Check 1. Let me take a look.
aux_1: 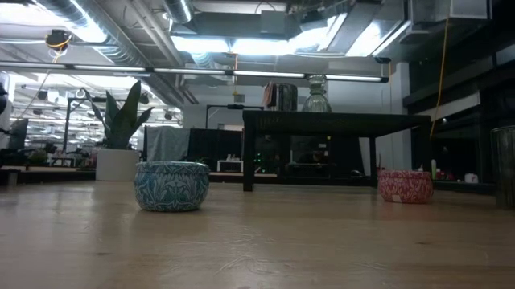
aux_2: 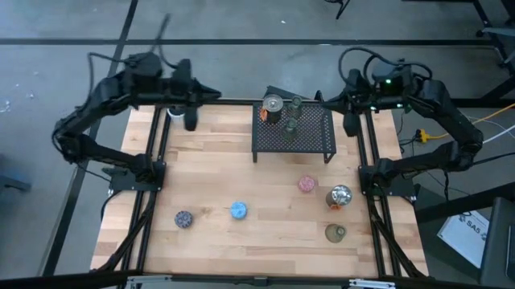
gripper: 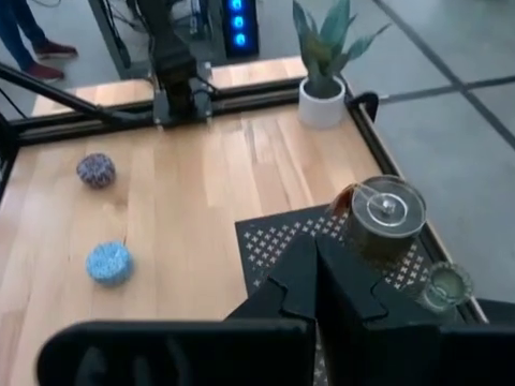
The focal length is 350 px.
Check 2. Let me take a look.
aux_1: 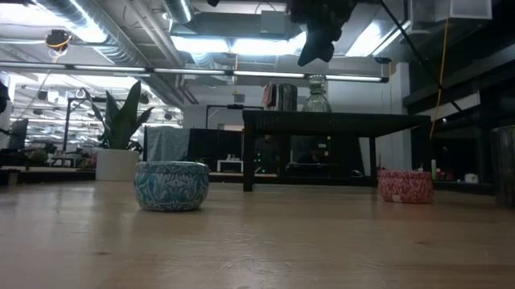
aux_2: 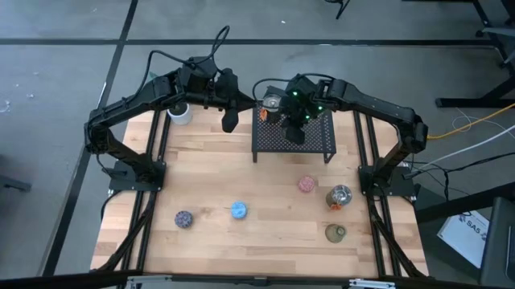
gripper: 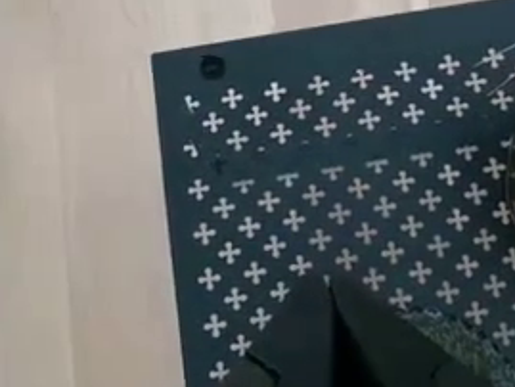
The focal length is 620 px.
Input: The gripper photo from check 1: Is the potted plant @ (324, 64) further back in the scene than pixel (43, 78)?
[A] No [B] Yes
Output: A
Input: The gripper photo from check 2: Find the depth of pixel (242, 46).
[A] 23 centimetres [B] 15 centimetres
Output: A
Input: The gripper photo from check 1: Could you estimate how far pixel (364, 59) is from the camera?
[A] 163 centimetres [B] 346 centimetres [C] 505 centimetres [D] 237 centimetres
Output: D
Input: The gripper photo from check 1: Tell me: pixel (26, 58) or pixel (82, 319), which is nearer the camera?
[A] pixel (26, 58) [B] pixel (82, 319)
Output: B
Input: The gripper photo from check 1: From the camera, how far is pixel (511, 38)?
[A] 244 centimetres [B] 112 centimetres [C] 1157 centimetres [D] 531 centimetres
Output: A
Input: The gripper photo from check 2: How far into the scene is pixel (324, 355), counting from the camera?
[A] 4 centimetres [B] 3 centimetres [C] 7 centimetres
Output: C
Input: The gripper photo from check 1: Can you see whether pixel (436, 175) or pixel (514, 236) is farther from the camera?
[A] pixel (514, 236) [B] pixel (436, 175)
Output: B
